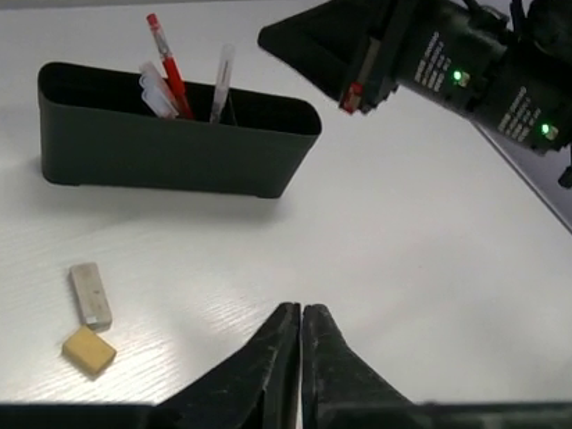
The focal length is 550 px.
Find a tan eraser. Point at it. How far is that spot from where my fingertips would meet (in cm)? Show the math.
Where the fingertips would meet: pixel (300, 312), depth: about 14.9 cm
Tan eraser: pixel (85, 349), depth: about 39.3 cm
Ahead = object depth - fingertip depth = 39.3 - 14.9 = 24.4 cm
Right of the fingertips: about -16.6 cm
Down from the fingertips: about 5.3 cm
Straight-line distance = sqrt(ahead^2 + right^2 + down^2) = sqrt(24.4^2 + (-16.6)^2 + 5.3^2) = 30.0 cm
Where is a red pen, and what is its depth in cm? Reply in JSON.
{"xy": [177, 86], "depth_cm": 45.8}
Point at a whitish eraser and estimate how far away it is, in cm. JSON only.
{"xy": [93, 308], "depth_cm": 41.3}
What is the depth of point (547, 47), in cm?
27.4
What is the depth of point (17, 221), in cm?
44.0
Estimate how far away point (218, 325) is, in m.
0.46
